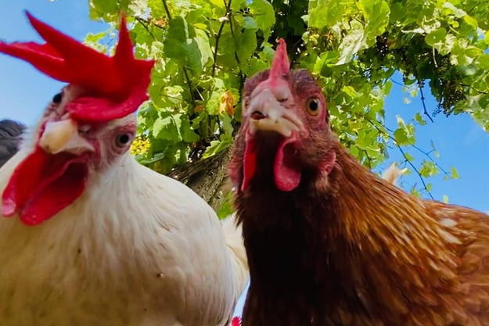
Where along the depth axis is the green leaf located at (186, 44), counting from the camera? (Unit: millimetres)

1319 mm from the camera.

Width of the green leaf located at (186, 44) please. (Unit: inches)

4.7 in wide.

